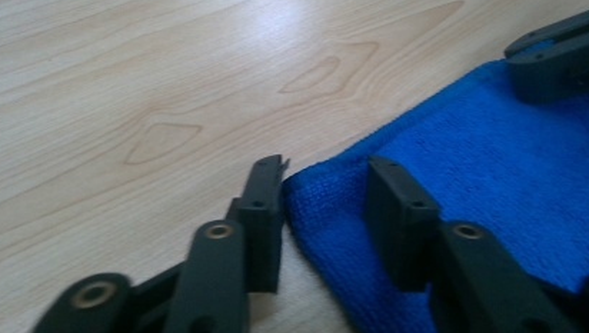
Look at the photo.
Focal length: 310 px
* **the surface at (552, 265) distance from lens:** 8.8 cm.
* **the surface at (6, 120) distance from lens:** 12.1 cm.
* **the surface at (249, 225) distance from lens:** 7.2 cm.
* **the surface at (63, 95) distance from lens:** 12.9 cm.
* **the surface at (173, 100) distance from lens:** 13.2 cm.
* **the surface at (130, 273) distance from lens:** 9.8 cm.
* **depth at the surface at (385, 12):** 17.2 cm.
